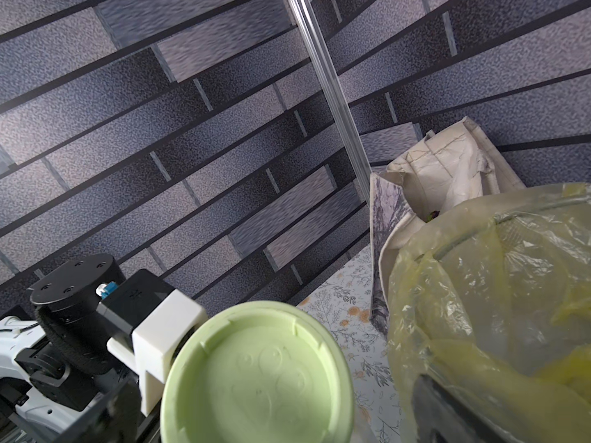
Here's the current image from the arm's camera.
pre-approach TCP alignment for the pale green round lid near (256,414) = 1 centimetre to the left, 2 centimetres down.
